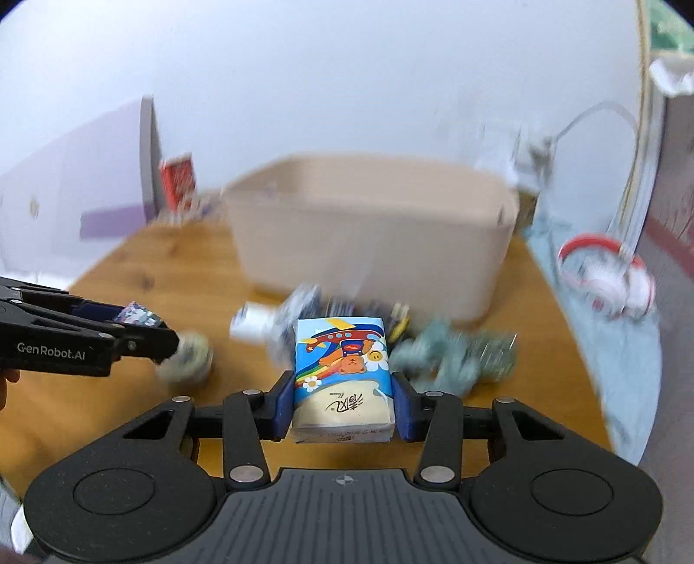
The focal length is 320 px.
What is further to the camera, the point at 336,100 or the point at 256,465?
the point at 336,100

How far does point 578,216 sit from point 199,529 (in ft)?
2.660

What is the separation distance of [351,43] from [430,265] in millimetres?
538

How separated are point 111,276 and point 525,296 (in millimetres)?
599

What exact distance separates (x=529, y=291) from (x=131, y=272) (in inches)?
22.40

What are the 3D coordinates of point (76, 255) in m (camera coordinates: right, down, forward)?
(-0.945, -0.168, 0.828)

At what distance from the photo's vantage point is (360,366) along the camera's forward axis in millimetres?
135

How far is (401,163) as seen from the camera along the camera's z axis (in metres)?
0.403

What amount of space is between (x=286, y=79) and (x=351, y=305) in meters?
0.554

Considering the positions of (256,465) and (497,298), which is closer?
(256,465)

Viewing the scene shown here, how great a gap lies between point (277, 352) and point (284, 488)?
0.206 metres

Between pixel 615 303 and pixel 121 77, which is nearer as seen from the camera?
pixel 615 303

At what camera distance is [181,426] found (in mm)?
71

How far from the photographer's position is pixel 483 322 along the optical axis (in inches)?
12.27

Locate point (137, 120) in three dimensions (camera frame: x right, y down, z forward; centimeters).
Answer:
(-53.3, -46.7, 59.6)

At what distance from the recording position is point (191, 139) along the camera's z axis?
67.2cm

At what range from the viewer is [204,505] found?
45mm

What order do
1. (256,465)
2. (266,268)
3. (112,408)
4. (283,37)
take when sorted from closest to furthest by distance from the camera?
(256,465) < (112,408) < (266,268) < (283,37)

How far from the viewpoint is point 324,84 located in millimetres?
553

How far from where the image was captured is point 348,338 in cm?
14.7

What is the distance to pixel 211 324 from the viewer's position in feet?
1.049

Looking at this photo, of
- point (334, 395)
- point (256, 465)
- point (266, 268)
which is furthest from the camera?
point (266, 268)

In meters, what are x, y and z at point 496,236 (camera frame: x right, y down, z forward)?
(0.118, -0.053, 0.232)
